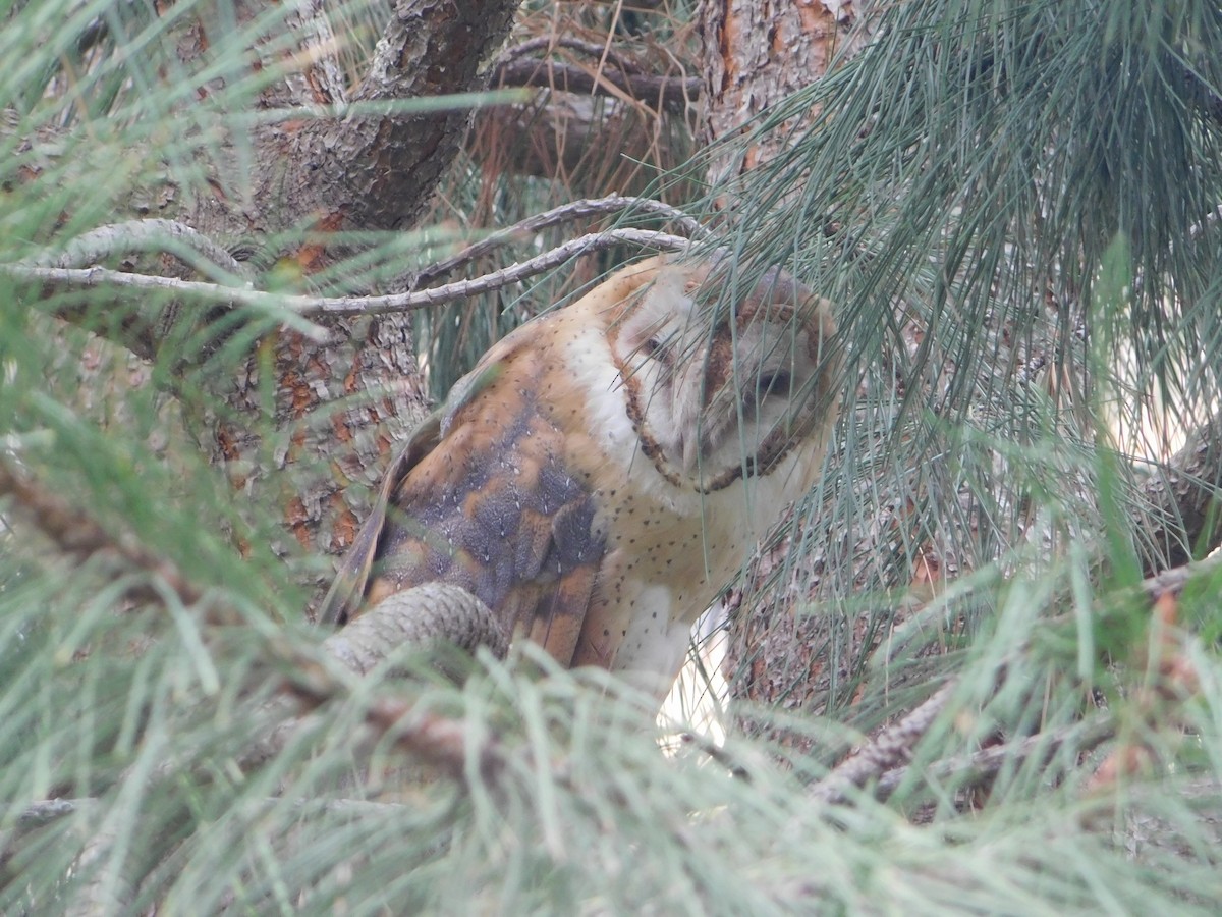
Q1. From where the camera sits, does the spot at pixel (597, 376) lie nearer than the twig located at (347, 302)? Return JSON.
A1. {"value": false}

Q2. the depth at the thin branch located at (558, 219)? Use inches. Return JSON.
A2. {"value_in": 41.1}

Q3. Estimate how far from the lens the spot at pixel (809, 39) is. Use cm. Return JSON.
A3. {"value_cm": 126.4}

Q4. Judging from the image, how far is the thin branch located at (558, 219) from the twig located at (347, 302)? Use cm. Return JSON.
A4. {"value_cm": 24.1}

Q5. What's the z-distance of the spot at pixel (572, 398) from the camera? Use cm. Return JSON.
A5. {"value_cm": 109.5}

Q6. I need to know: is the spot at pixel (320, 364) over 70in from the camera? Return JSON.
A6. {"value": false}

